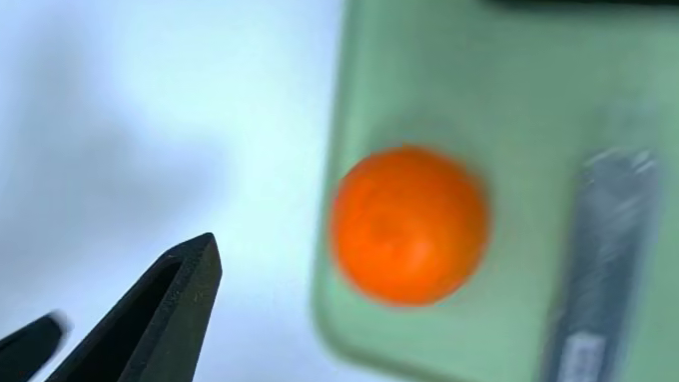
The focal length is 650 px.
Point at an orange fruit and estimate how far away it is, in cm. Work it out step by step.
Location: (408, 206)
Endpoints: (377, 300), (438, 153)
Apparent span = √((438 - 377)² + (300 - 153)²) = 159 px
True span ≈ 6.9 cm
Distance = focal length · true span / apparent span = 650 · 6.9 / 159 = 28.2 cm
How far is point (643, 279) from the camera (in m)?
0.29
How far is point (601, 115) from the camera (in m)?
0.29
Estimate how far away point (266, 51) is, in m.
0.38
